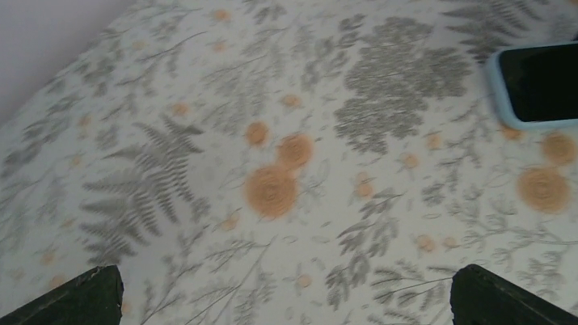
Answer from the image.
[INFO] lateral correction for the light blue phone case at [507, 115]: right: 0.190m
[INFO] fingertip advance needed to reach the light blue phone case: 0.215m
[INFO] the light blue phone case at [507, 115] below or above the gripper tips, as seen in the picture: above
